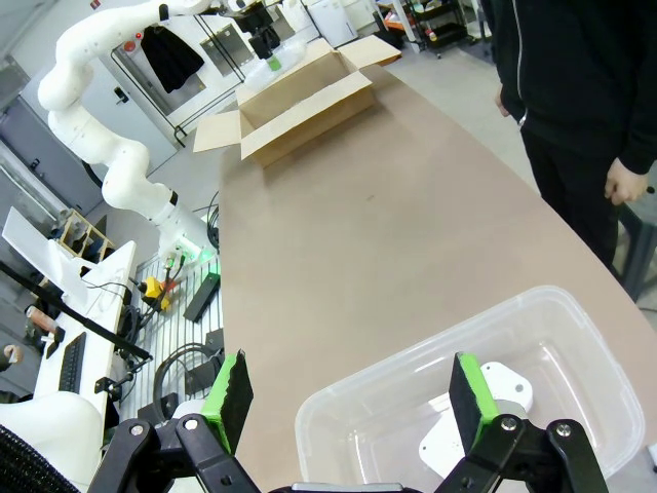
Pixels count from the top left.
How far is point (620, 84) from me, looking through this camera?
Around 416 millimetres.
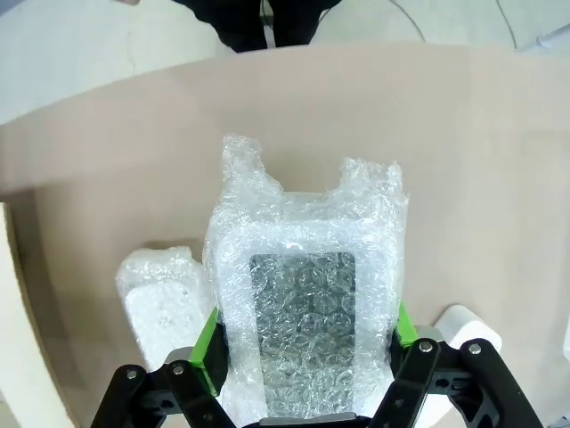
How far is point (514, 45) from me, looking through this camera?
Around 1117 millimetres.
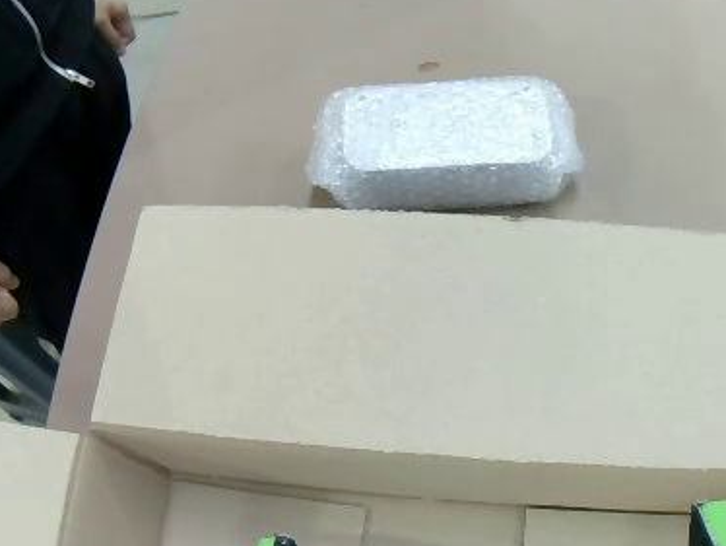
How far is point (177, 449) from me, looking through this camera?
Around 346 millimetres.
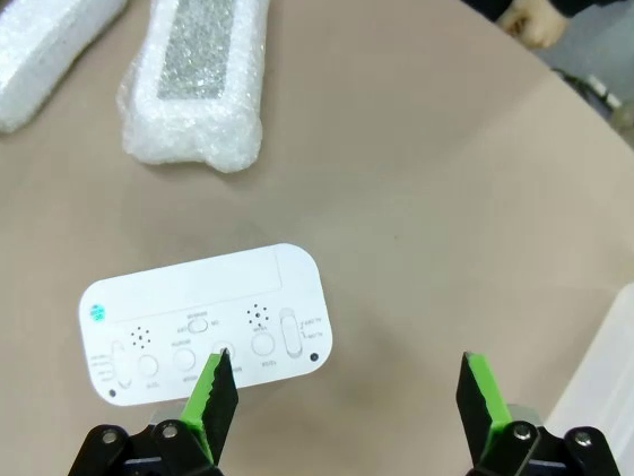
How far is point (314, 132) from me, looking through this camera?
Around 274 millimetres.
